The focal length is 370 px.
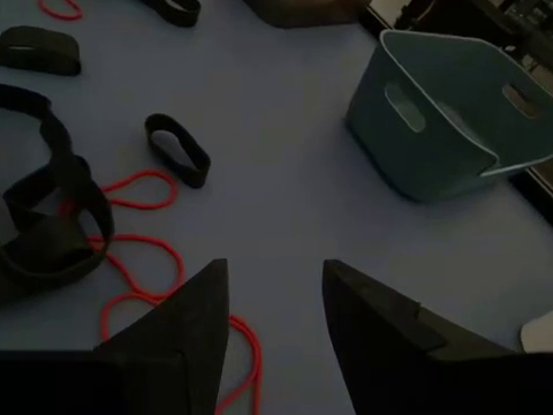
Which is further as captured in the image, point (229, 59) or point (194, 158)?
point (229, 59)

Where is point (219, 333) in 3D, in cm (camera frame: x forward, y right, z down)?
(8.3, -1.3, 2.8)

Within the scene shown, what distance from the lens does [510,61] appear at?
0.414 meters

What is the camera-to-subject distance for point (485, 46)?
1.361 feet

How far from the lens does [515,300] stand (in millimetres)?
316

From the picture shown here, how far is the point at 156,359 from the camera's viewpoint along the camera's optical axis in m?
0.042

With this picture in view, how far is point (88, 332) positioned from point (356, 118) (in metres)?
0.278

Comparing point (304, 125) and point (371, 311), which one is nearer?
point (371, 311)

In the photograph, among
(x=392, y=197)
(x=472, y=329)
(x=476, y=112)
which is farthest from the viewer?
(x=476, y=112)

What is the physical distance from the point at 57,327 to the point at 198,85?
0.219 meters

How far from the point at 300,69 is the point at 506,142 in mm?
235

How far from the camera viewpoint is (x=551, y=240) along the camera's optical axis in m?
0.395

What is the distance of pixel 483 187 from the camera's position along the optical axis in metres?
0.401

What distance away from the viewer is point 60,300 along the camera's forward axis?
174mm

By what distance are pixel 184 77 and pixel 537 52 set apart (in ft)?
9.266

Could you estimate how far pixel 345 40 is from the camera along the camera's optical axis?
480mm

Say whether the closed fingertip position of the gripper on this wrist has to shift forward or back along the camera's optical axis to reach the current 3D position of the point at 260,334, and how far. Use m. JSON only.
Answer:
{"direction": "forward", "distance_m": 0.098}

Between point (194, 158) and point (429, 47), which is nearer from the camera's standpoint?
point (194, 158)

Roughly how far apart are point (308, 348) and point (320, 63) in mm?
315

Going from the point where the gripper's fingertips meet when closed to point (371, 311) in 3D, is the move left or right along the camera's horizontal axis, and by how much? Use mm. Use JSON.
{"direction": "right", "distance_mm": 17}

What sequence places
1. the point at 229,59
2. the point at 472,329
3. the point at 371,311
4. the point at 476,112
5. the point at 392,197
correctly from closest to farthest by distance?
the point at 371,311 < the point at 472,329 < the point at 392,197 < the point at 229,59 < the point at 476,112

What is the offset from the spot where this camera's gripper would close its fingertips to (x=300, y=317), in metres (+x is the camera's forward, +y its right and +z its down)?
(0.115, 0.012, 0.046)

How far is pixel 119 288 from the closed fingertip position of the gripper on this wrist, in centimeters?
11.8

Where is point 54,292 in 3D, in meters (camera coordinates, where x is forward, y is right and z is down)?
(0.175, -0.110, 0.042)

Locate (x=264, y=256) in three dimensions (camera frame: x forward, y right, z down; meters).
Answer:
(0.239, -0.008, 0.031)

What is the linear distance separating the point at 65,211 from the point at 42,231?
1.32 inches

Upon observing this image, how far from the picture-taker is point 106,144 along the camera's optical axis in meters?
0.239
